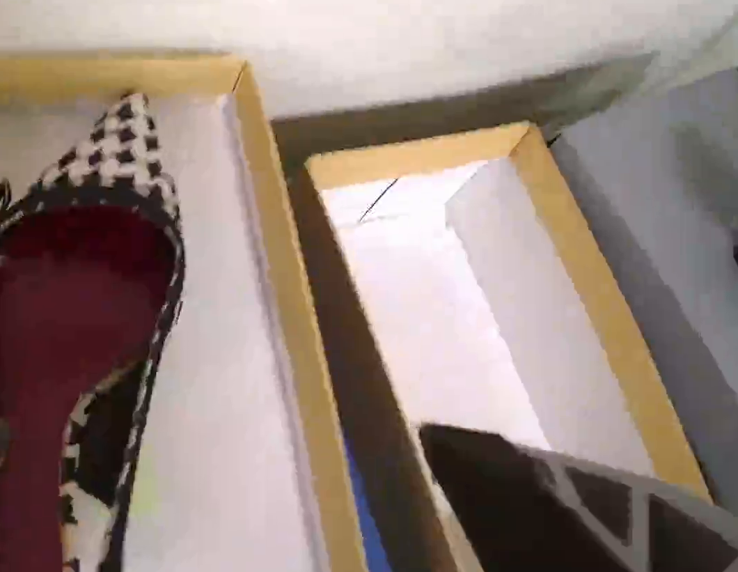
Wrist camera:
The point at [180, 357]: less than 500 mm from camera? Return JSON. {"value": true}
the depth at the point at [640, 371]? Answer in millimeters. No need to be exact. Return JSON. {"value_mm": 379}
what's the real distance the point at [720, 173] to the point at [640, 371]
Answer in millimeters. No need to be exact. Return JSON. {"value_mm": 135}
400 mm: is the point at [307, 374] farther than that from the camera? Return JSON. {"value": false}
Next, the distance between the point at [307, 374] and the point at [278, 131]. Answer in millimeters. No need to be exact. Return JSON. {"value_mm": 207}
